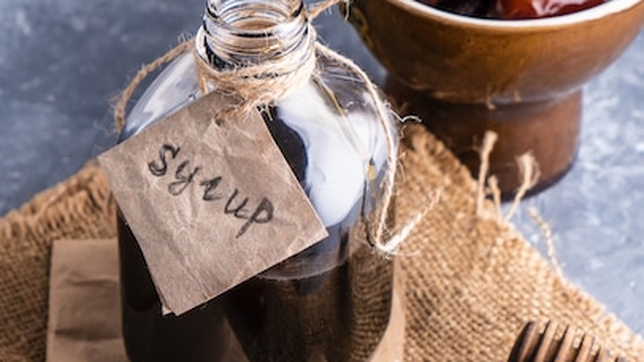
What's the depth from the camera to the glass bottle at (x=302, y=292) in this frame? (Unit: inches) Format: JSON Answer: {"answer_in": 24.3}
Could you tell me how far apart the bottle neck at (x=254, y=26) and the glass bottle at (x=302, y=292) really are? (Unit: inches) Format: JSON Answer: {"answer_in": 3.3}
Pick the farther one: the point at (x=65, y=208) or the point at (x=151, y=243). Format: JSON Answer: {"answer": "point at (x=65, y=208)"}
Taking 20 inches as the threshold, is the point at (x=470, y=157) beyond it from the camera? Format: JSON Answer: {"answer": true}
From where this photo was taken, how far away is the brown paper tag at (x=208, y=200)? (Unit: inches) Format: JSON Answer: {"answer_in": 23.4}
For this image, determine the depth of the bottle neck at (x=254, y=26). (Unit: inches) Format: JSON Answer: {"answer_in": 23.4}
